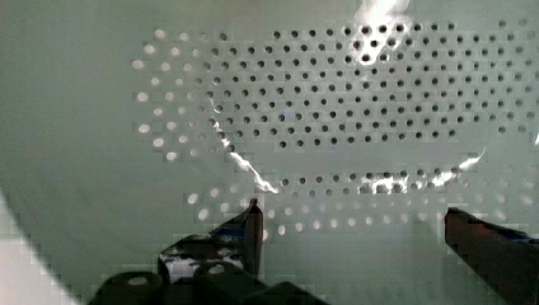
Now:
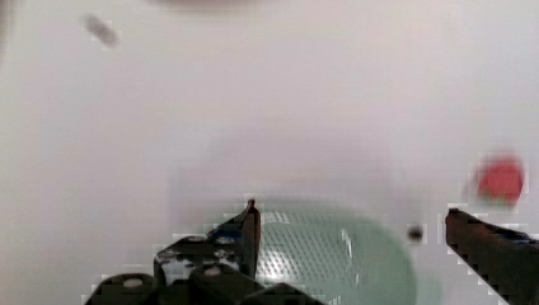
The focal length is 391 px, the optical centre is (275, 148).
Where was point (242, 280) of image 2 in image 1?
on the gripper
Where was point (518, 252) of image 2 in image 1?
on the gripper
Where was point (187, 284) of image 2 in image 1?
on the gripper
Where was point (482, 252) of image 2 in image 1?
on the gripper
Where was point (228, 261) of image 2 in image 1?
on the gripper
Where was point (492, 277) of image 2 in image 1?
on the gripper
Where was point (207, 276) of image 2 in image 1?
on the gripper
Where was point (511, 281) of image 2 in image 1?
on the gripper
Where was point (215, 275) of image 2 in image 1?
on the gripper
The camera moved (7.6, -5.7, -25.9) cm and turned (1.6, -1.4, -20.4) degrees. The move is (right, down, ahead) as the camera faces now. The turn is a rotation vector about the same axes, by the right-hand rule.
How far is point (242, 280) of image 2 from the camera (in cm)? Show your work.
In image 1: it moves with the camera, so can't triangulate
Depth by eye ≈ 9.9 cm
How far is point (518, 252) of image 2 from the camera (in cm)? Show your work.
In image 1: it moves with the camera, so can't triangulate
Depth by eye ≈ 12.4 cm
